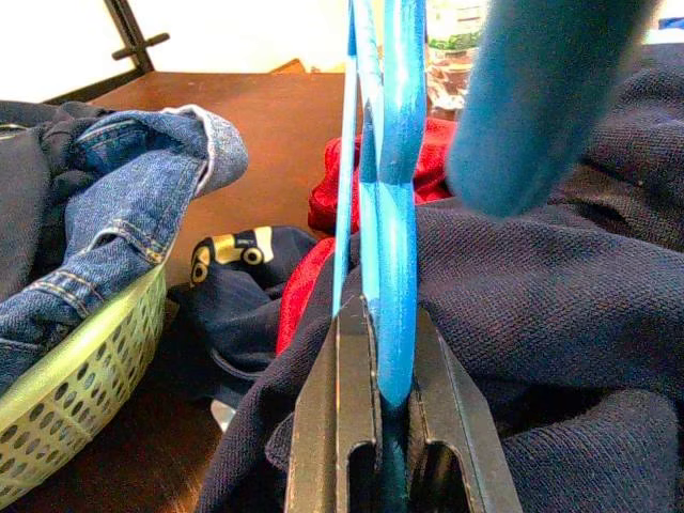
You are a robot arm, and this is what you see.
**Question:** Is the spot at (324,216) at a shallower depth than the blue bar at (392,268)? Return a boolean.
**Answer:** False

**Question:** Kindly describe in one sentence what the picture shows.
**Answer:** A dark gripper holds glossy blue tubing resembling clothes hangers above dark and red garments on a brown surface, with denim clothing in a pale yellow-green perforated basket to the left.

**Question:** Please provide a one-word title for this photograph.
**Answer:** Laundry

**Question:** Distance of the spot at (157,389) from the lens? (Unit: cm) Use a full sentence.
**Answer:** Measured from the camera, the spot at (157,389) is 22.8 centimetres away.

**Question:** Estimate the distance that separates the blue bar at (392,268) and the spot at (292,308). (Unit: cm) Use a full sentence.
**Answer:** The vector from the blue bar at (392,268) to the spot at (292,308) has a length of 13.9 centimetres.

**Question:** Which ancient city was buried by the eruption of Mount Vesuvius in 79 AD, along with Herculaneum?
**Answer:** Pompeii

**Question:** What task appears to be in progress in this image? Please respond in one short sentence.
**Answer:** A gripper appears to be handling blue hangers, possibly to hang up clothes.

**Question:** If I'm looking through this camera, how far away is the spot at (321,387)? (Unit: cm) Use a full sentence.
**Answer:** The camera sees the spot at (321,387) at a depth of 7.1 centimetres.

